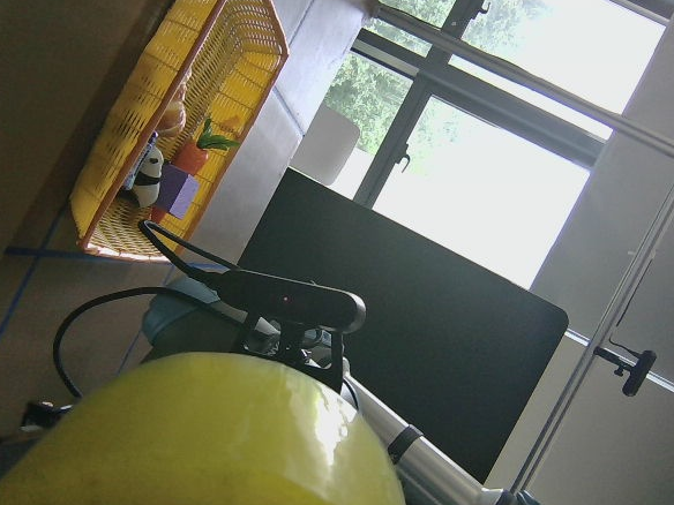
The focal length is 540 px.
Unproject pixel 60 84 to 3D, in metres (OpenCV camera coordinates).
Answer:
(-0.281, -0.171, 0.551)

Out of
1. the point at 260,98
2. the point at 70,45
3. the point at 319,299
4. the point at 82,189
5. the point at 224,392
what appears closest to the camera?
the point at 224,392

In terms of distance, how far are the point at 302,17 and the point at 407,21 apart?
1.549ft

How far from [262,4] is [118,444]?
2.393ft

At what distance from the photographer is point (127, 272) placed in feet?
2.904

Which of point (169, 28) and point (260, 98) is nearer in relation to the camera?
point (169, 28)

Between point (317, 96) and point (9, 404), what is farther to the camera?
point (317, 96)

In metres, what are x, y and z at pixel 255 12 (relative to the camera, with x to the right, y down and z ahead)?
(-0.116, -0.342, 0.770)

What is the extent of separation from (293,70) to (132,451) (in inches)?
44.05

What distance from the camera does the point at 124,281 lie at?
0.892 meters

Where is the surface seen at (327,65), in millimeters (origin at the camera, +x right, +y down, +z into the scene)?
(-24, -471, 1354)

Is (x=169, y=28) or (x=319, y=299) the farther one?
(x=169, y=28)

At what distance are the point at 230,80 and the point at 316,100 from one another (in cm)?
56.5

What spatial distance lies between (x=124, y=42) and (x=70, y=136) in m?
0.122

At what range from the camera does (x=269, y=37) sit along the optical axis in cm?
84.2

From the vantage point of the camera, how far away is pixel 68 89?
1.858 ft

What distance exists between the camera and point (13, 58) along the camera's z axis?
0.483 metres

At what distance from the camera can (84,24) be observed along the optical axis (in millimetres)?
544

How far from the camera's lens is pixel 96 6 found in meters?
0.545

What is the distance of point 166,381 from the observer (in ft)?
0.482

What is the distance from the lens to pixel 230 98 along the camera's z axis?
87.8 centimetres

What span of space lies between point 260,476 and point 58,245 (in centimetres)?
62.8

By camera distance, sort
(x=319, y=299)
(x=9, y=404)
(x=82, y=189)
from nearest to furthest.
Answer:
(x=319, y=299)
(x=82, y=189)
(x=9, y=404)
